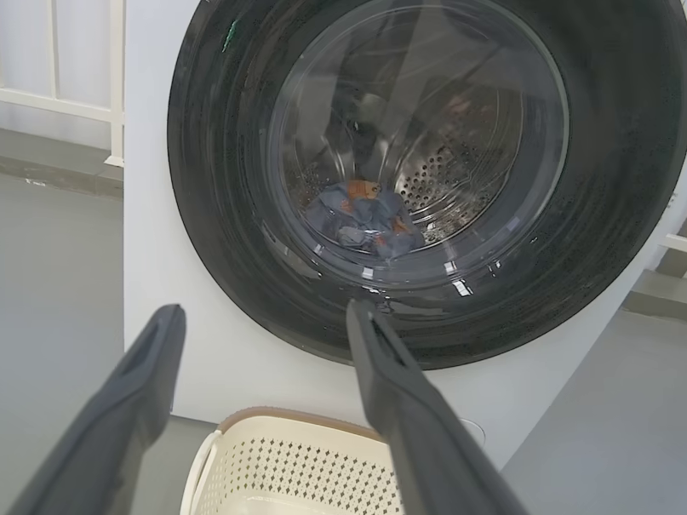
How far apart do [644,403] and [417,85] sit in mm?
906

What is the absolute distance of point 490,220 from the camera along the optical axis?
1.556ft

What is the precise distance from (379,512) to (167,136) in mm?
505

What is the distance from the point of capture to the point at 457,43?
1.241ft

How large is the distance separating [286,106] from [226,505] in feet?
1.52

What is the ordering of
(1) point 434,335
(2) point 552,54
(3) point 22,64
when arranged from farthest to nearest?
(3) point 22,64
(1) point 434,335
(2) point 552,54

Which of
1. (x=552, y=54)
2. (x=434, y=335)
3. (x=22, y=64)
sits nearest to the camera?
(x=552, y=54)

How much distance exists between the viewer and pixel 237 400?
0.55 m

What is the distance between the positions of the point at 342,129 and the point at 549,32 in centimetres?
20.0

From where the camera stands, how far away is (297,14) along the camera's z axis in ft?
1.09

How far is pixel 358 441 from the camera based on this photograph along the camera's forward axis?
1.659 feet

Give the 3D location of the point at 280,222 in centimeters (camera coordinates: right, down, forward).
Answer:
(-6.9, -3.7, 44.4)

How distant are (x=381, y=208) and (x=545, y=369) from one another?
276 millimetres

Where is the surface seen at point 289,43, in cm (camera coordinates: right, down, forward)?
(-4.6, -18.8, 35.1)

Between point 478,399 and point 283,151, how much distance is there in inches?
15.63

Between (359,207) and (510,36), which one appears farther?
(359,207)

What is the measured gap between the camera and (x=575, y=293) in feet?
1.46

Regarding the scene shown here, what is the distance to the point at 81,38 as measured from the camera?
0.88 meters

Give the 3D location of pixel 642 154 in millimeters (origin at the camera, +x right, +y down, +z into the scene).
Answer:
(255, -89, 384)

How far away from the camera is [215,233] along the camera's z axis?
405mm

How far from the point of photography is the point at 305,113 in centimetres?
41.6

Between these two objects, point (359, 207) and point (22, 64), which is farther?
point (22, 64)

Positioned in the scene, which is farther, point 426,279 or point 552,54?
point 426,279
